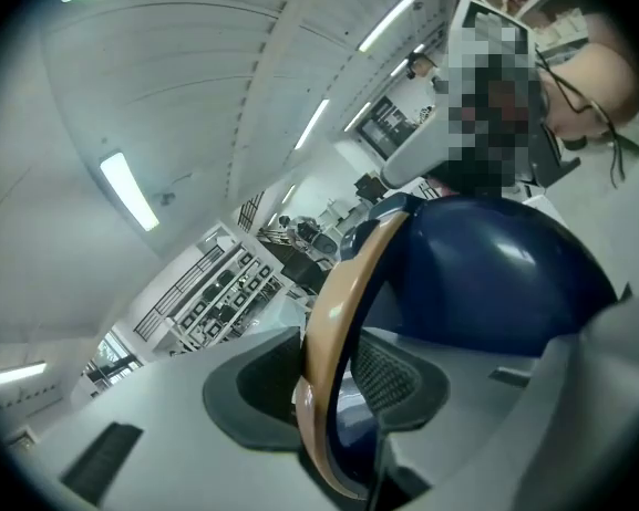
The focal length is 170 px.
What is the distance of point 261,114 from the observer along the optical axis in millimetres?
1992

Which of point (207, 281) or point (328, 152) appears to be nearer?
point (207, 281)

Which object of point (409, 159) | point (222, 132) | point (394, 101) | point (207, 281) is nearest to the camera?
point (409, 159)

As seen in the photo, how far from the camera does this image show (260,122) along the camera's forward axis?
2128mm

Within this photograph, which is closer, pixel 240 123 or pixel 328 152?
pixel 240 123

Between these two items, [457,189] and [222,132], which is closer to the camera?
[457,189]

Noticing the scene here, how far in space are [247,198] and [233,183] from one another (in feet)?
2.369

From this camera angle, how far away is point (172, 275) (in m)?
6.173

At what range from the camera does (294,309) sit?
2.384m

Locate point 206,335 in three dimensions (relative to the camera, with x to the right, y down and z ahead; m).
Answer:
(-1.805, 1.293, 2.269)

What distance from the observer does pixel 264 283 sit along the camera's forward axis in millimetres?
2979

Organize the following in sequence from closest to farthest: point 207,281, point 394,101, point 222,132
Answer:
point 222,132 → point 207,281 → point 394,101

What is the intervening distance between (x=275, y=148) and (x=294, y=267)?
8.611 ft

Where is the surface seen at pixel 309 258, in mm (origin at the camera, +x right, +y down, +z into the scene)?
(-165, 45, 2746)

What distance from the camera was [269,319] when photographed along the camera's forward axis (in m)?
2.209

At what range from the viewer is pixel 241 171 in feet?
8.970

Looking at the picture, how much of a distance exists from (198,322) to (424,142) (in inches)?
125.08

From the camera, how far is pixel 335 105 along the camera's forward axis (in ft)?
10.801

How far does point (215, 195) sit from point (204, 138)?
141.7cm

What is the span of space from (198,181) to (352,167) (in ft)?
13.711

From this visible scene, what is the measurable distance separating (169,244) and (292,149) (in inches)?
142.10

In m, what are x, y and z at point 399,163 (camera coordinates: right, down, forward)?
(0.060, -0.070, 0.108)

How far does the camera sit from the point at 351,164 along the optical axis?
4.663 meters
